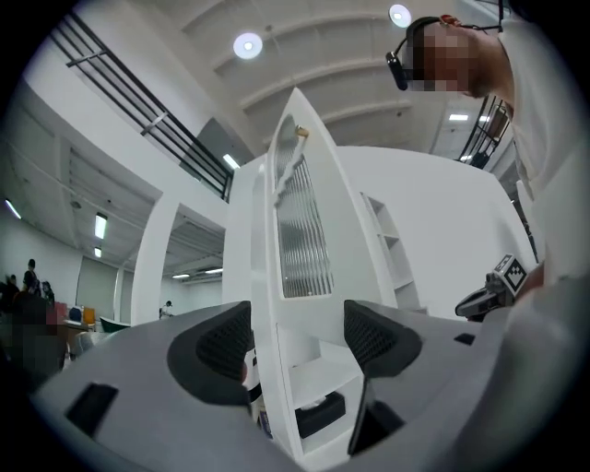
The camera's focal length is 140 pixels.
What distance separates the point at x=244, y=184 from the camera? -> 213.6 cm.
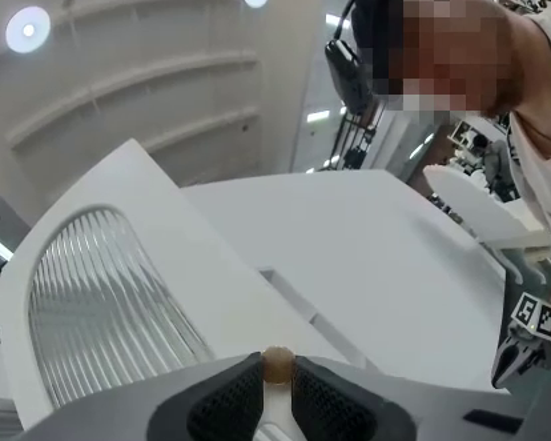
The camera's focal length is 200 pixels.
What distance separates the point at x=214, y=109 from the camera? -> 448.3 cm.
